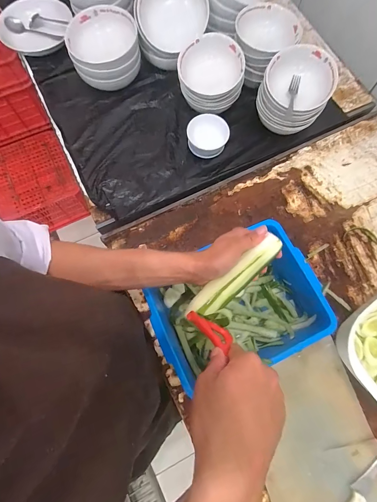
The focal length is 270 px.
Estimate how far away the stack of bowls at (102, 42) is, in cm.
70.7
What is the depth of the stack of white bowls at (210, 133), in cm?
66.6
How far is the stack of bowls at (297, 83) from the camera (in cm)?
65.5
